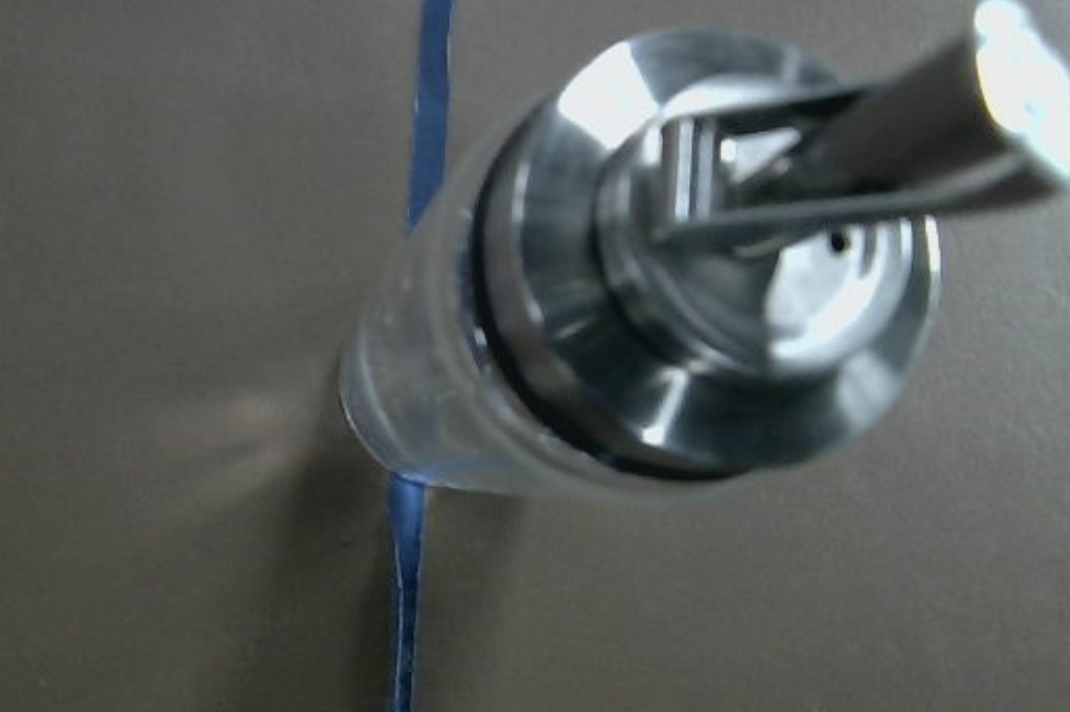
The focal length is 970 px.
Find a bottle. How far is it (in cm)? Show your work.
Pixel: (665, 293)
Endpoints: (685, 30), (731, 475)
Span in pixels = sqrt((731 - 685)^2 + (475 - 30)^2) = 447 px
True span ≈ 5.2 cm
Distance from the camera = focal length * true span / span in pixels = 970 * 5.2 / 447 = 11.3 cm
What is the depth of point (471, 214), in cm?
12.2
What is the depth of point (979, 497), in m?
0.30
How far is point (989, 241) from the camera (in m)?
0.32
